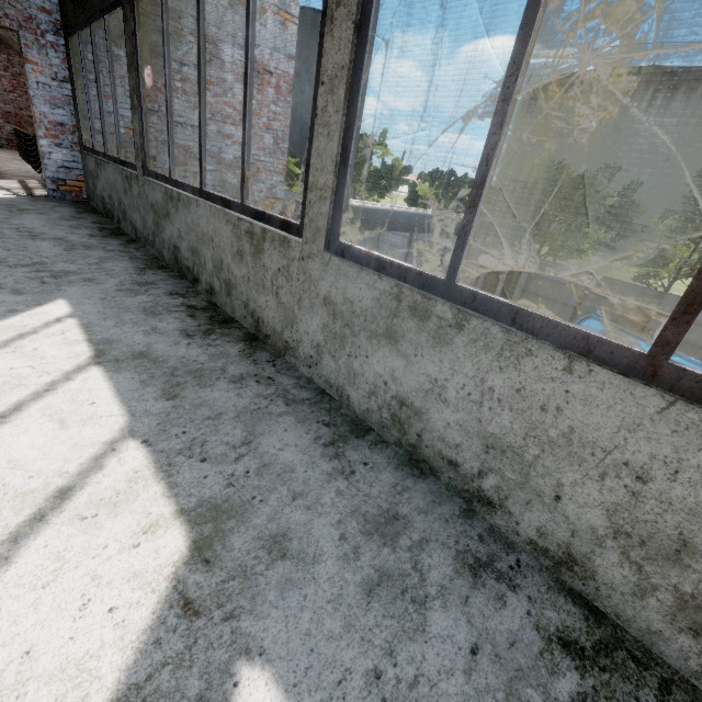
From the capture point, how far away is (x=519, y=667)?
3.39 feet

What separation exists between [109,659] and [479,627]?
1051 mm

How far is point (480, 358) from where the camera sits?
138 cm

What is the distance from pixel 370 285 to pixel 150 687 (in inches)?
61.3

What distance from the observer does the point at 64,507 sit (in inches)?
48.3

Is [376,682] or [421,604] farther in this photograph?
[421,604]

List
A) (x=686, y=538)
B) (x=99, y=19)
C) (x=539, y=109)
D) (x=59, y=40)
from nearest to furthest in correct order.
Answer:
(x=686, y=538)
(x=99, y=19)
(x=59, y=40)
(x=539, y=109)

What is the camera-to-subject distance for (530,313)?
48.8 inches

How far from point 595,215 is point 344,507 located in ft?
76.0

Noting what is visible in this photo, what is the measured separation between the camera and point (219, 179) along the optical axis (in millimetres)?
7617

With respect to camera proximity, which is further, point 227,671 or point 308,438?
point 308,438

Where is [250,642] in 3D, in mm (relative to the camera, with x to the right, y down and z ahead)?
(-279, 811, 977)

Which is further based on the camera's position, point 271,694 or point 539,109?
point 539,109

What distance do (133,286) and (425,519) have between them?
3064 mm

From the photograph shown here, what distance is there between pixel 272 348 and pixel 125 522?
4.83ft

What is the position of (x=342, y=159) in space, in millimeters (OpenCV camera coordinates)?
(-41, -949, 1740)

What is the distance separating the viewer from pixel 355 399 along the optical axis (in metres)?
1.97

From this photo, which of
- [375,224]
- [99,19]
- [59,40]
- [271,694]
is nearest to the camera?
[271,694]

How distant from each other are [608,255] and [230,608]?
86.5 m

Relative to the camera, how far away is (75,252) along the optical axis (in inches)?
144

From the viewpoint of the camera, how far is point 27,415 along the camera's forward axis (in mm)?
1574

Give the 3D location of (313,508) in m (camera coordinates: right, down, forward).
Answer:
(-0.15, 0.63, 1.40)

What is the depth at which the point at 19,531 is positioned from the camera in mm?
1130
